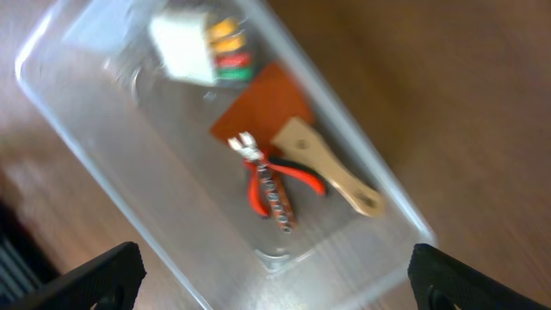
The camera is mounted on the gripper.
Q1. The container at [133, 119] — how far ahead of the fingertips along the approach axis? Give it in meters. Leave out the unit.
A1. 0.241

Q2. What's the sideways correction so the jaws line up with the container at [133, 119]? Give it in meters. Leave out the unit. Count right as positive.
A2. -0.166

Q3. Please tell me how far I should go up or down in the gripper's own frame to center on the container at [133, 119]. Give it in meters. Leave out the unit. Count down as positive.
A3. 0.027

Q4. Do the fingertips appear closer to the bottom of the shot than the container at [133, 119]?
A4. yes

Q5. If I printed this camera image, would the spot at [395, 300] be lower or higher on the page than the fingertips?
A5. lower

